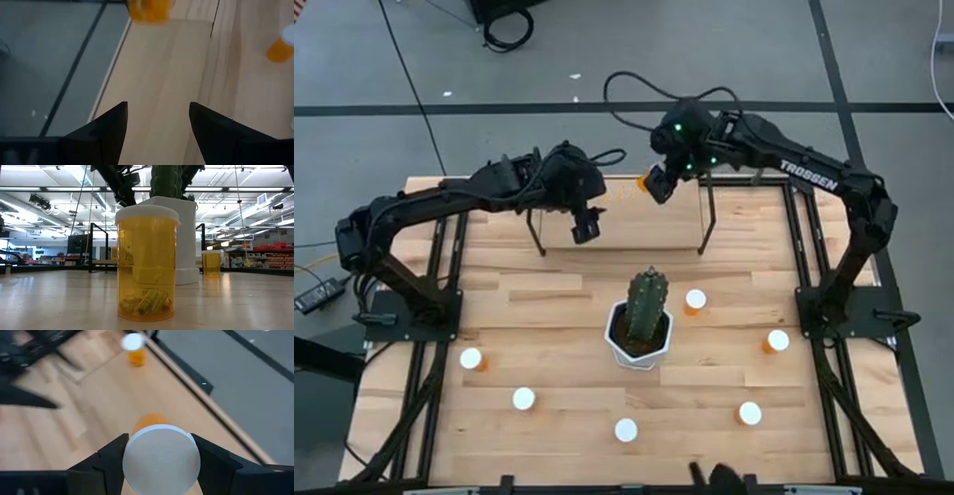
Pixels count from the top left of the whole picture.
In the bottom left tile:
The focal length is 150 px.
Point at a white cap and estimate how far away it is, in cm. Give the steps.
Pixel: (161, 460)
Opposite edges: (123, 453), (199, 453)
Size in the image = 199 - 123 = 76 px
True size ≈ 4.3 cm
Distance from the camera = focal length × true size / size in the image = 150 × 4.3 / 76 = 8.5 cm
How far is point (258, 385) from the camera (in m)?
1.225
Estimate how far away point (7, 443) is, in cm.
41.2
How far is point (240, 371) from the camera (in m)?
1.276
